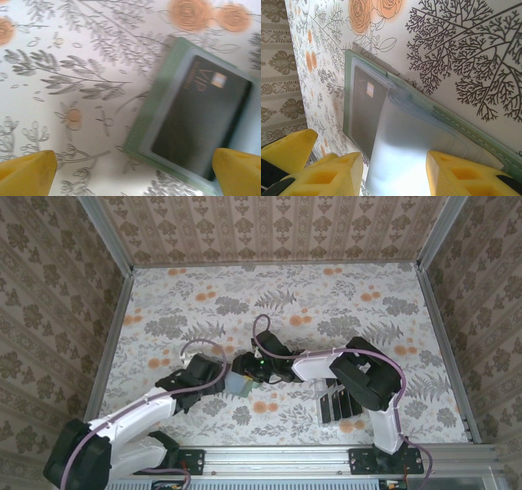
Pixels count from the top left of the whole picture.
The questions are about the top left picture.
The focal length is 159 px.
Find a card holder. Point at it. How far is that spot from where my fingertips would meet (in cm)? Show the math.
Where the fingertips would meet: at (134, 156), depth: about 9.4 cm
Card holder: at (157, 94), depth: about 13.4 cm
Forward = object depth - fingertip depth = 13.4 - 9.4 = 4.0 cm
Right of the fingertips: about 2.0 cm
Down from the fingertips: about -3.8 cm
Straight-line distance = sqrt(forward^2 + right^2 + down^2) = sqrt(4.0^2 + 2.0^2 + (-3.8)^2) = 5.9 cm
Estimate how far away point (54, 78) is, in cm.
13.6
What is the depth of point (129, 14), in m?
0.14
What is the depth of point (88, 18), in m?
0.14
